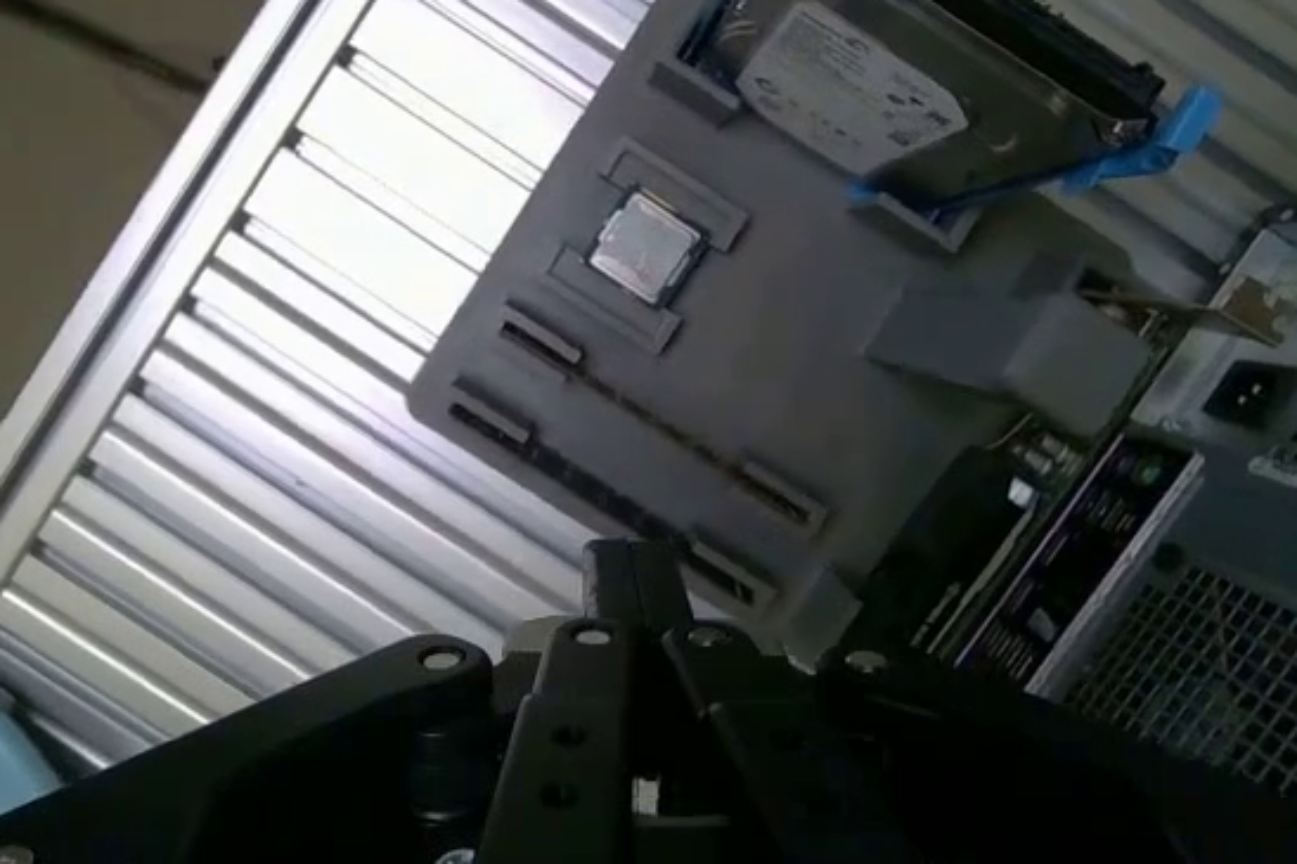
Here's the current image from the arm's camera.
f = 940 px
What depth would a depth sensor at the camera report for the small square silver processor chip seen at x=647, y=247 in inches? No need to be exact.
14 inches
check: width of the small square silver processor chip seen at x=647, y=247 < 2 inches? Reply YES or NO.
YES
